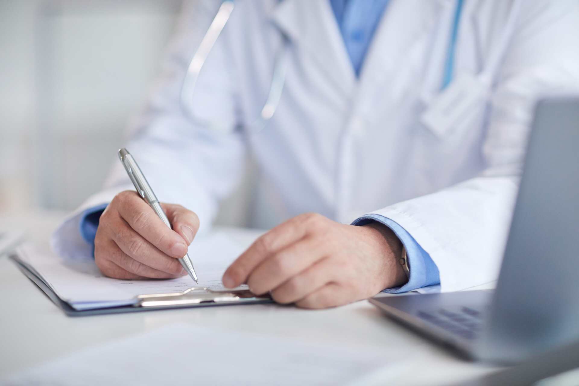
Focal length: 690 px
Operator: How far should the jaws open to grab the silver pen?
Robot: 1.0 centimeters
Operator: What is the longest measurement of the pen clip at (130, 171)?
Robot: 5.1 centimeters
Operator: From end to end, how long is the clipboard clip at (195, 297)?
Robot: 10.1 centimeters
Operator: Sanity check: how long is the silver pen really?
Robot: 13.7 centimeters
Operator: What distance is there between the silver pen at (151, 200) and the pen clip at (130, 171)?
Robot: 3.2 centimeters
